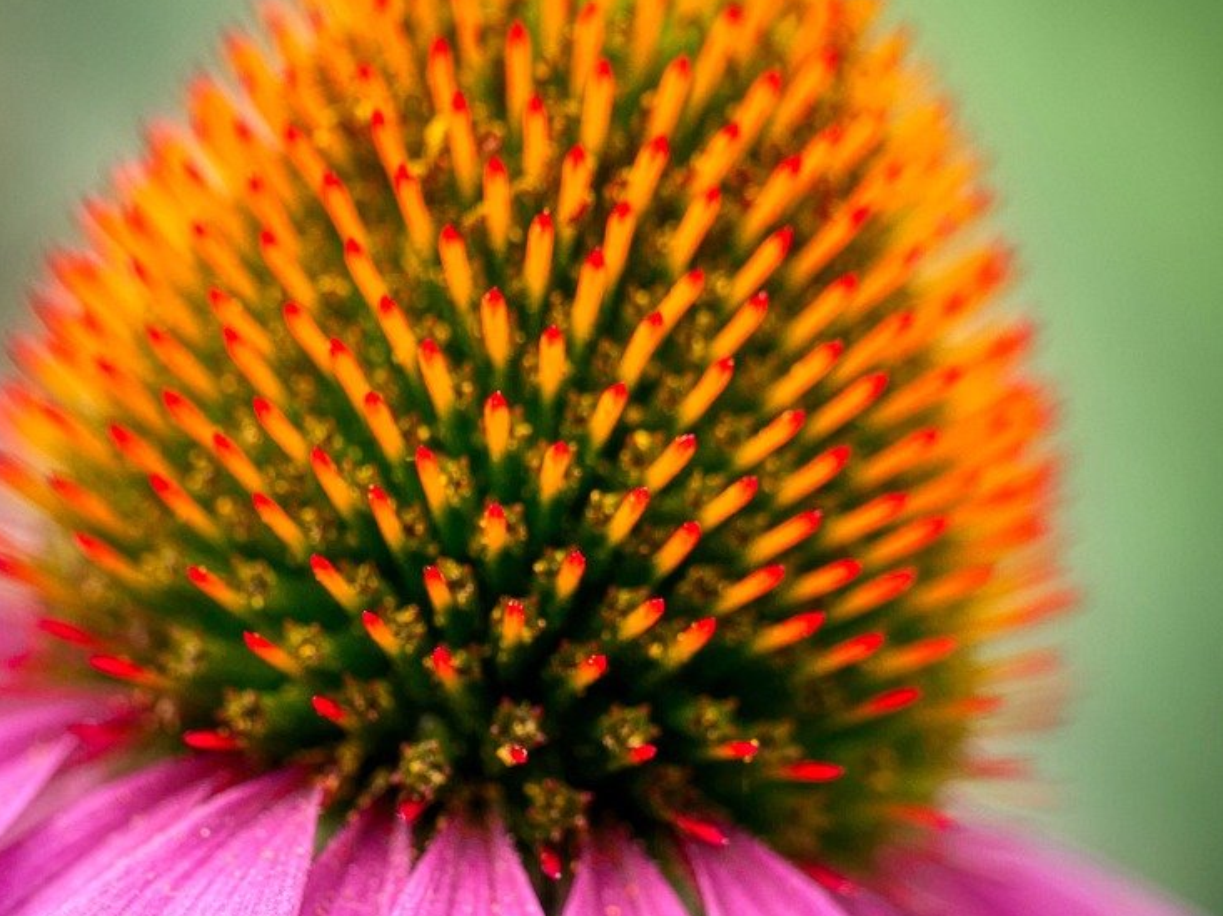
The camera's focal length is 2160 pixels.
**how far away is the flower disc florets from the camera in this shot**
roughly 63 mm

